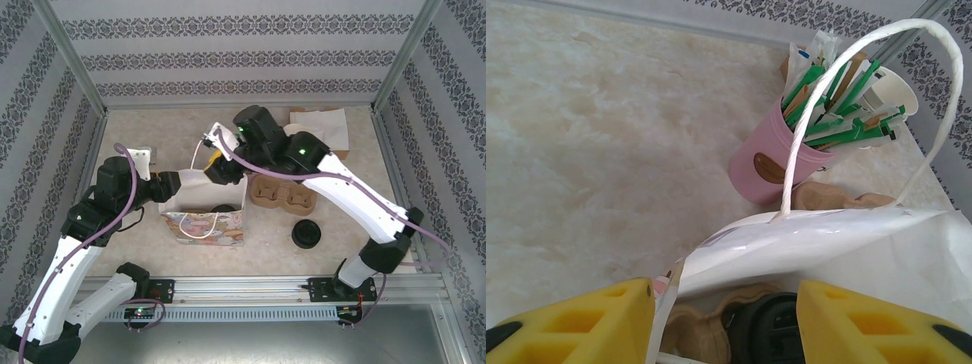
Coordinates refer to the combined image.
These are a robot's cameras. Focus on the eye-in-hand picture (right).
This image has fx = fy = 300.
<question>Along the approach direction, how far is the lid near (790, 330) past the fingertips (centimeters)? Just the number.</question>
<answer>11.1</answer>
<question>Find the left/right offset of the lid near (790, 330) relative to the tips of the gripper. I need it in centimeters. Just the number. Positive means right.</question>
<answer>5.7</answer>
